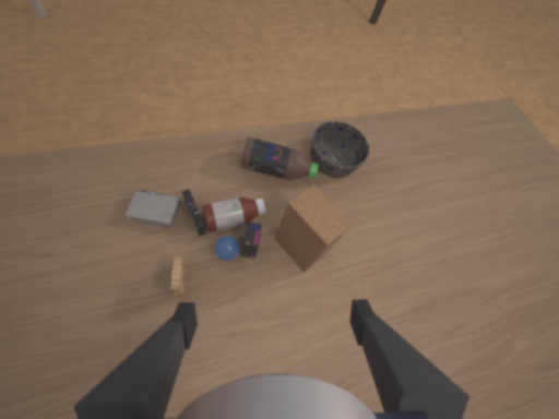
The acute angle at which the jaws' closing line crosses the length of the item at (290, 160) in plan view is 14 deg.
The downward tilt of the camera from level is 61 deg.
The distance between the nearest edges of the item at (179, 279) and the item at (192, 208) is 59 mm.
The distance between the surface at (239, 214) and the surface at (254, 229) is 46 mm.
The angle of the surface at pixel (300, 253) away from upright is 0 deg.
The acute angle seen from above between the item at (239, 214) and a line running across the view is 19 deg.
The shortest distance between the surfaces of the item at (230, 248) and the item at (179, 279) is 51 mm.
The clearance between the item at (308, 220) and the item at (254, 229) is 28 mm.
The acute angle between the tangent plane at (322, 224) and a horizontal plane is 0 deg.
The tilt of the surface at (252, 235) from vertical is 90 deg.
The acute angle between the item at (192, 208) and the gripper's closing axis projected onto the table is 64 deg.
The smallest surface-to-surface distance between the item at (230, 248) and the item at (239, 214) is 15 mm.
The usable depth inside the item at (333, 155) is 47 mm.
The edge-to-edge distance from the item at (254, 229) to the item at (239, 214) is 13 mm.
